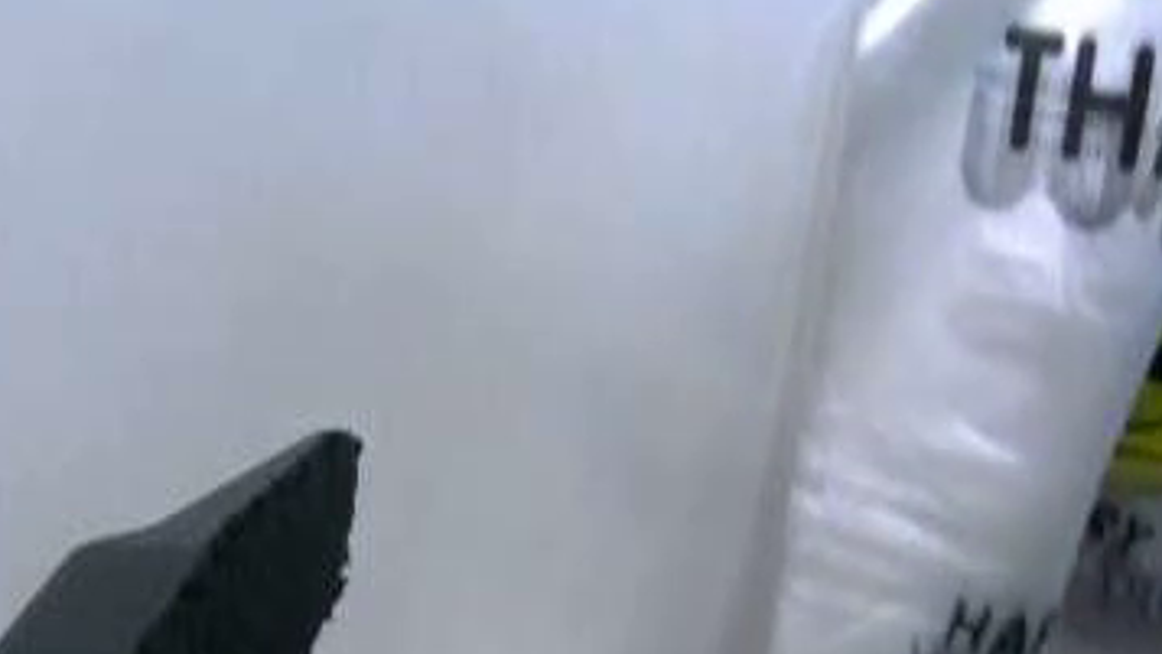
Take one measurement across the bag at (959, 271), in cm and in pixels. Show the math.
Actual size ≈ 11.1 cm
Opposite edges: (829, 224), (1153, 343)
Size in the image = √((1153 − 829)² + (343 − 224)²) = 345 px
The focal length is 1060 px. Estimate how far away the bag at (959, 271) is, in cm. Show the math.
Distance = focal length × actual size ÷ size in the image = 1060 × 11.1 ÷ 345 = 34.1 cm
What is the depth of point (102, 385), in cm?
37.4
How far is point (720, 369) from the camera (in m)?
0.41
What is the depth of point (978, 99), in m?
0.35
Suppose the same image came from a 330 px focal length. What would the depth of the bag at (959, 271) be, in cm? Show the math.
Distance = focal length × actual size ÷ size in the image = 330 × 11.1 ÷ 345 = 10.6 cm
